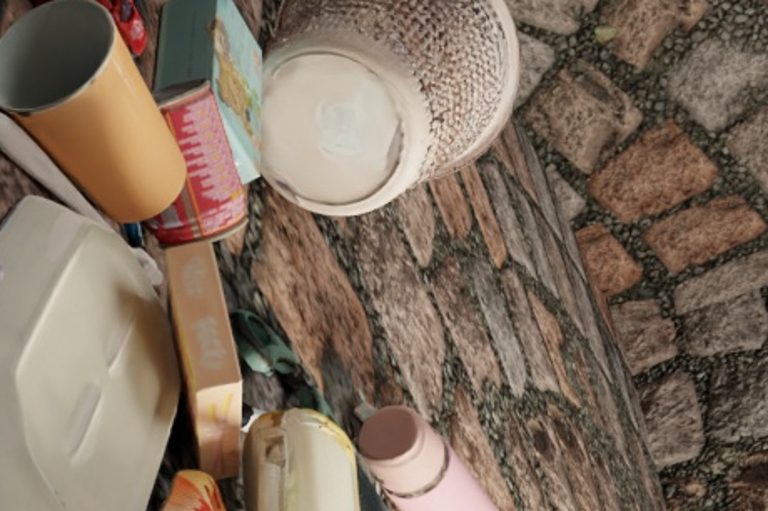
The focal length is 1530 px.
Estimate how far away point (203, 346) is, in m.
0.84
